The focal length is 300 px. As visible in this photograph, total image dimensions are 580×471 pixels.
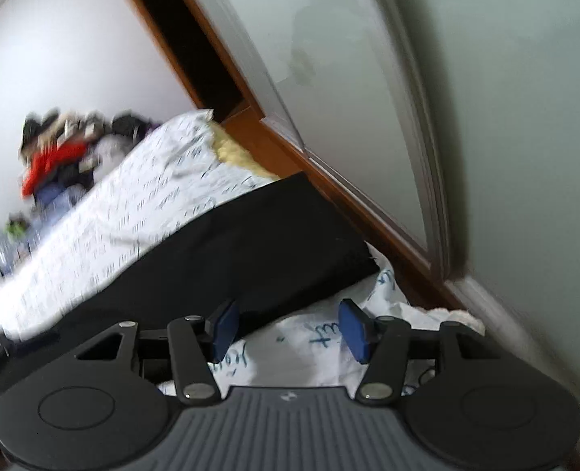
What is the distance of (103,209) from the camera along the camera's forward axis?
0.465 metres

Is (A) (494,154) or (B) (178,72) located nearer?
(A) (494,154)

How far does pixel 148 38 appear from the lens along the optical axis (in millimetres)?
2073

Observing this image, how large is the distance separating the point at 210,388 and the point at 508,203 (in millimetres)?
339

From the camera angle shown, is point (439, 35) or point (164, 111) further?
point (164, 111)

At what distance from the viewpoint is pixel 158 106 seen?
8.011ft

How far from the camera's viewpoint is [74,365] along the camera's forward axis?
5.7cm

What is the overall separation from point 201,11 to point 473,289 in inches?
69.44

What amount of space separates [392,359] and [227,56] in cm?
181.5

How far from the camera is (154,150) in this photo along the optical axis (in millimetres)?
496

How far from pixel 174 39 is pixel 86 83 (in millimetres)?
953

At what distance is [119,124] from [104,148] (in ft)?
1.011

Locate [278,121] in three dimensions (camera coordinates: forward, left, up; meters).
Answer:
(1.422, 0.057, 0.566)

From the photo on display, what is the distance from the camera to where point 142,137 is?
2.278 metres

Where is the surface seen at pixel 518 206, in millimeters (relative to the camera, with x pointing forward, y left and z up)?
(252, -243, 31)

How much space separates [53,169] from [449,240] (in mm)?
2542

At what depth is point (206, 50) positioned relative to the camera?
103.31 inches

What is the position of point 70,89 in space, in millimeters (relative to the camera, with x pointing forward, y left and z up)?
(1993, 2047, 1355)

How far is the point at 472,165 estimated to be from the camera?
0.296 meters

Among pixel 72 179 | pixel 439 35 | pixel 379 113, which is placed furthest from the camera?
pixel 72 179

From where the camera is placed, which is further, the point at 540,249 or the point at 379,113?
the point at 379,113

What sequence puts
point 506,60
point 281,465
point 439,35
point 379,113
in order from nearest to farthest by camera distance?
point 281,465
point 506,60
point 439,35
point 379,113

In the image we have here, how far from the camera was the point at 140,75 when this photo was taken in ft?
7.316
